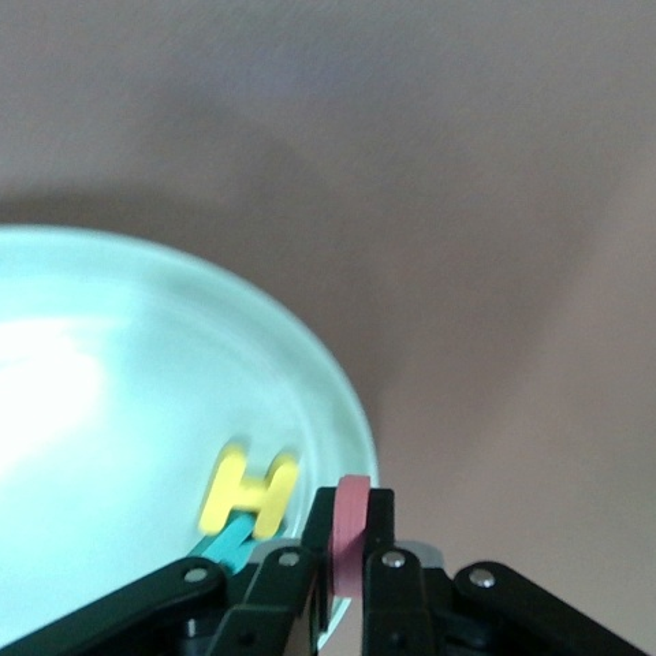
A time-of-flight sensor at the camera times light round trips. Which gives the longer round trip: the teal letter at pixel (230, 547) or the small flat red toy letter at pixel (350, 536)?
the teal letter
A robot must accept the correct claim about distance to the camera. Which does it accept: the teal letter at pixel (230, 547) is nearer or the small flat red toy letter at pixel (350, 536) is nearer?
the small flat red toy letter is nearer
To decrease the gap between the small flat red toy letter at pixel (350, 536) and the teal letter at pixel (230, 547) by moving only the small flat red toy letter at pixel (350, 536), do I sweep it left or right in the image?
left
From the camera's perspective, is 'to the left of the small flat red toy letter at pixel (350, 536)' a wrong description of where the teal letter at pixel (230, 547) is?
no
